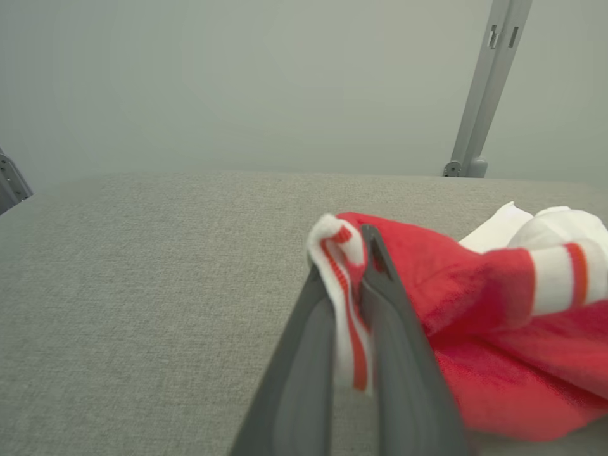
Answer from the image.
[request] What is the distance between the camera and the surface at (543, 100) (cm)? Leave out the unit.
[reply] 55.5
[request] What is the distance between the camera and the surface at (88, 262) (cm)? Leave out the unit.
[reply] 25.7
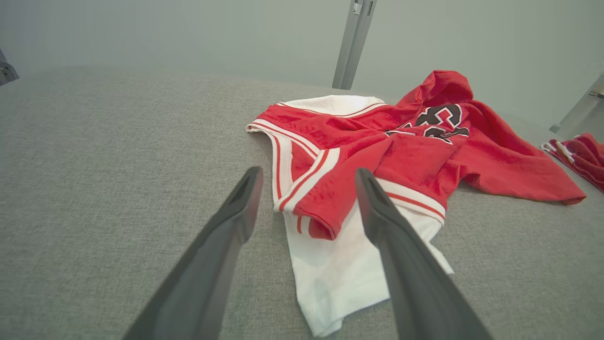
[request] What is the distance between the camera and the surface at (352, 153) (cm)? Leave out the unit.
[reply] 20.0
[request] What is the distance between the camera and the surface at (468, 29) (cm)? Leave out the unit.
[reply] 69.5
